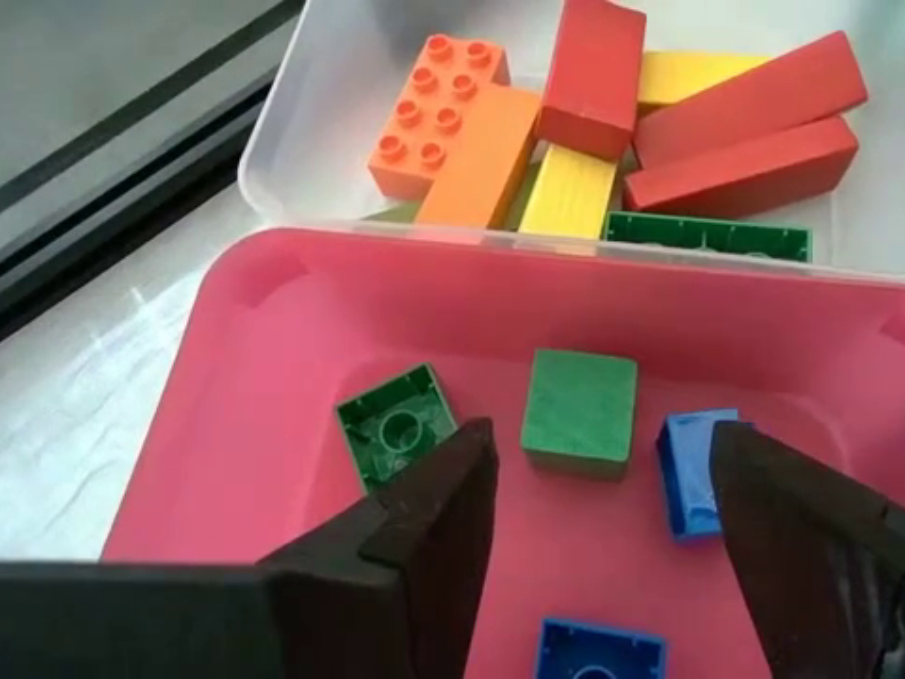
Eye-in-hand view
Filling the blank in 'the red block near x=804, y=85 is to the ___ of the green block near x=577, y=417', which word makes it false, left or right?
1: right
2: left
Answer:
2
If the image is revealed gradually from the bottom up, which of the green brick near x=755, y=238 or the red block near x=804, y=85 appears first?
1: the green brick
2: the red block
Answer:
1
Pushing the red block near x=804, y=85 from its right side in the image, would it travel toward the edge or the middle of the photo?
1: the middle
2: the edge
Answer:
1
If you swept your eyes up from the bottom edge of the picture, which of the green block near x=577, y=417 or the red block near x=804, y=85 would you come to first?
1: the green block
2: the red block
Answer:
1
